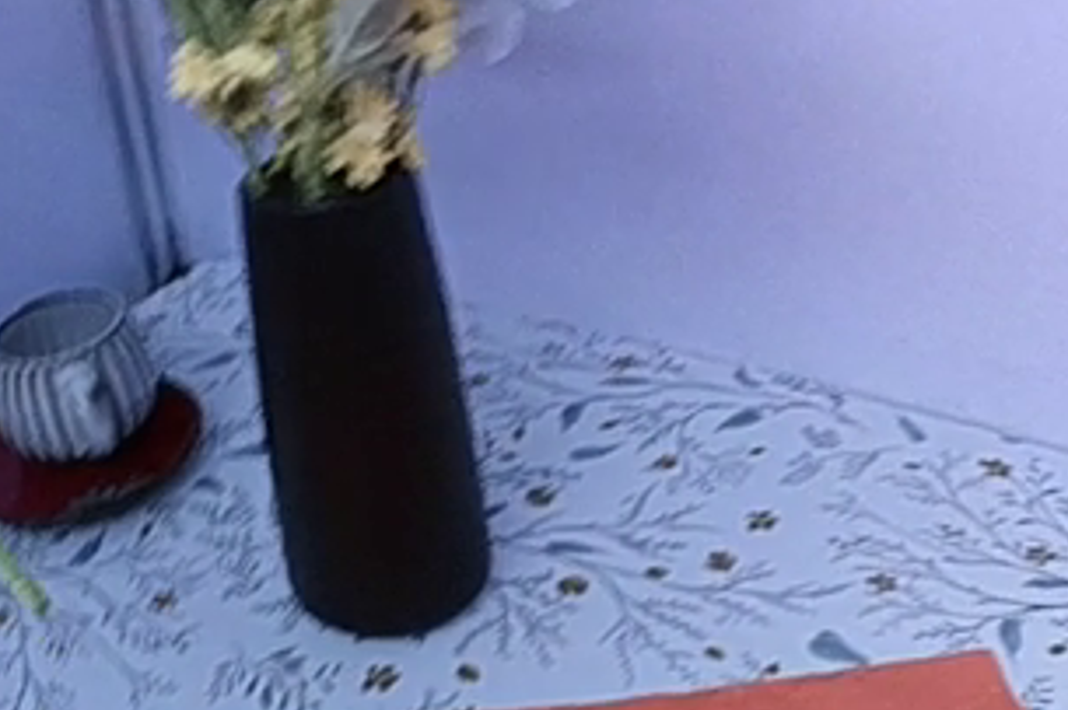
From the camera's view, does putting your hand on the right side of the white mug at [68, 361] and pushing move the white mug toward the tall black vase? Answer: no
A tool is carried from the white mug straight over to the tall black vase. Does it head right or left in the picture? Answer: right
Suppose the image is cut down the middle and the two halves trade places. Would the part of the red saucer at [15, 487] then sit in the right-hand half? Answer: yes
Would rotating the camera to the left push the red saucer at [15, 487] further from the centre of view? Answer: no
